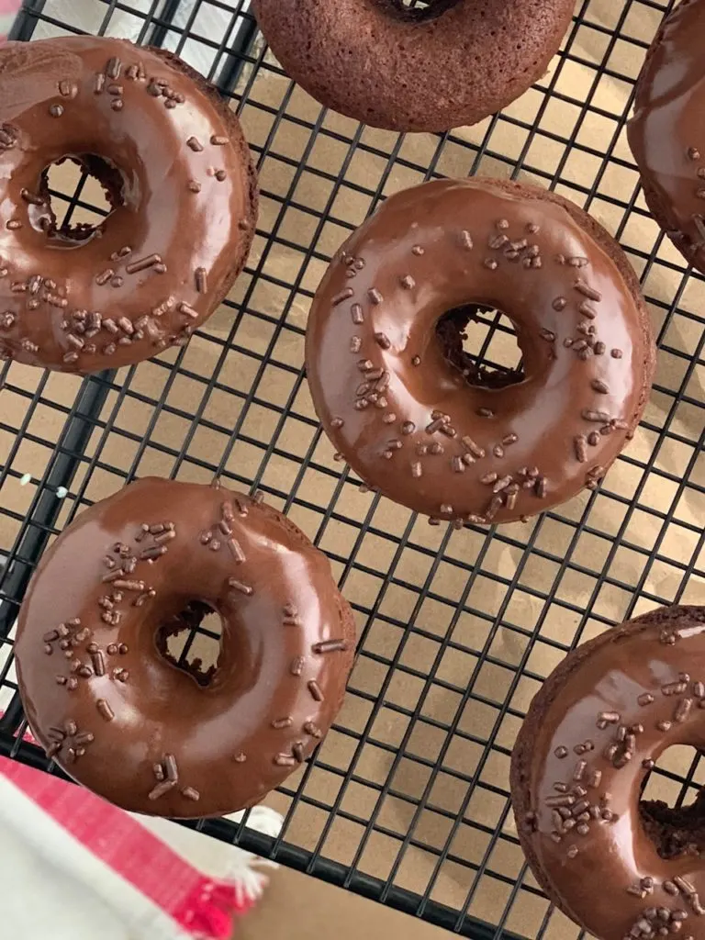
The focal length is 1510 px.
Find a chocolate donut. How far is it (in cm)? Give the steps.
Pixel: (442, 388)
Edges: (323, 278), (633, 428)
Apparent span = √((633 - 323)² + (428 - 278)²) = 344 px
Actual span ≈ 7.8 cm
Depth = focal length × actual span / apparent span = 1510 × 7.8 / 344 = 34.2 cm
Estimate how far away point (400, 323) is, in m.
0.341
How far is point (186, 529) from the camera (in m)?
0.343
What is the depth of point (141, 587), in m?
0.343
